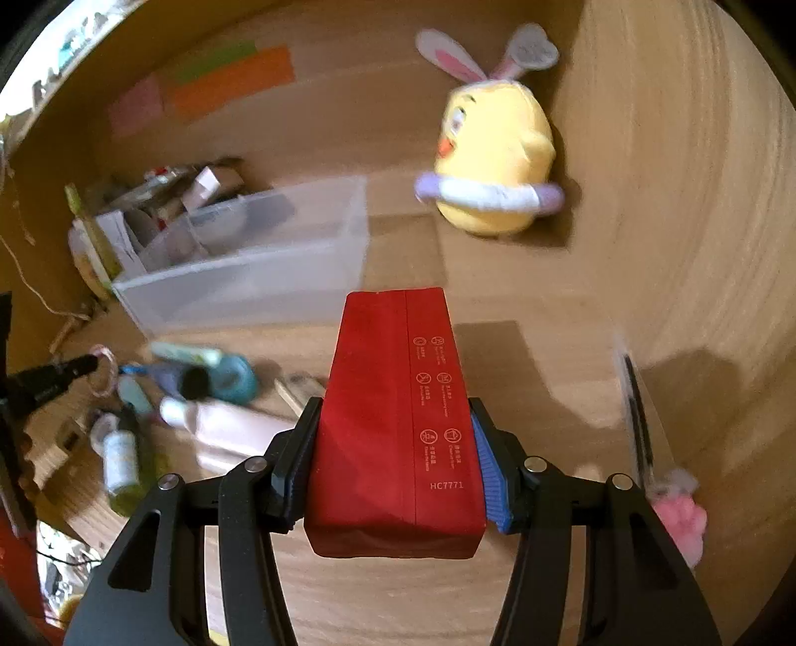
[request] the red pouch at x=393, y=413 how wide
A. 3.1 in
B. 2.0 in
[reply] B
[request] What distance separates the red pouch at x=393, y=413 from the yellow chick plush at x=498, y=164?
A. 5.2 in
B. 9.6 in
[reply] B
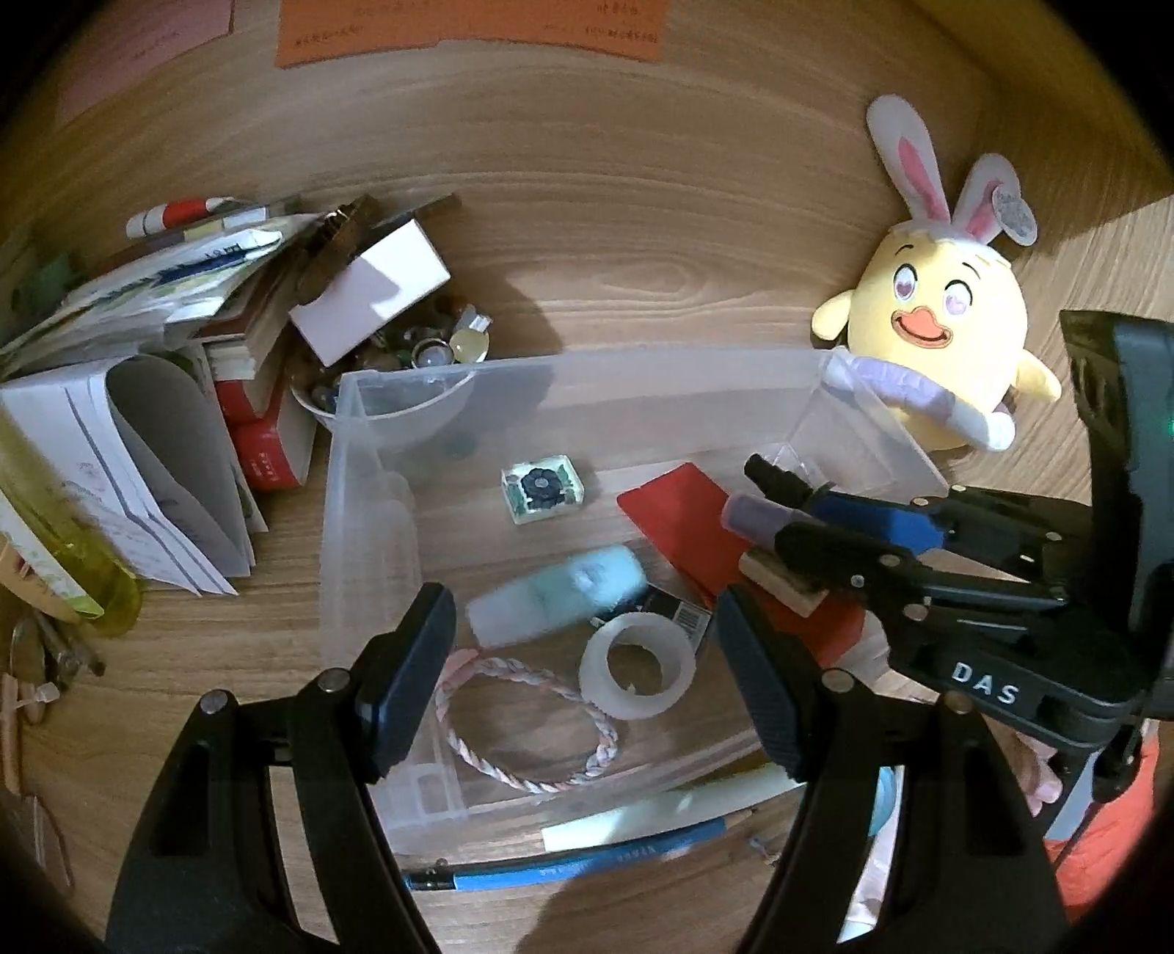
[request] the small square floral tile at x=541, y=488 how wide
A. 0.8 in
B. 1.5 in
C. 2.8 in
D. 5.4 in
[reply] B
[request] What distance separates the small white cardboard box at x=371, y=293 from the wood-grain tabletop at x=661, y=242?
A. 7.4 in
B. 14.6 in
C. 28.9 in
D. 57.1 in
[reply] A
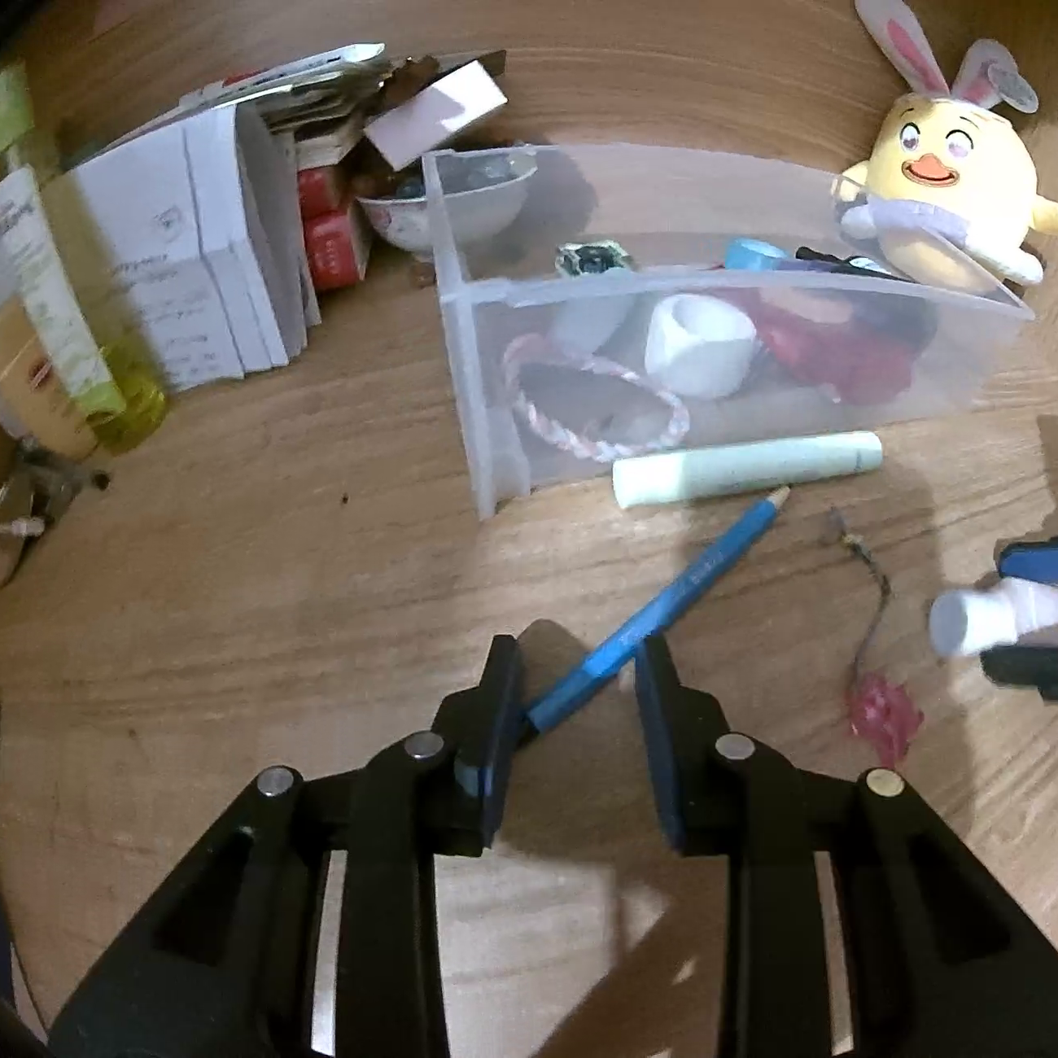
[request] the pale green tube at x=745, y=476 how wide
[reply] 0.6 in
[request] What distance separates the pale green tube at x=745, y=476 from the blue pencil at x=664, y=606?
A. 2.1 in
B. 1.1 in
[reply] A
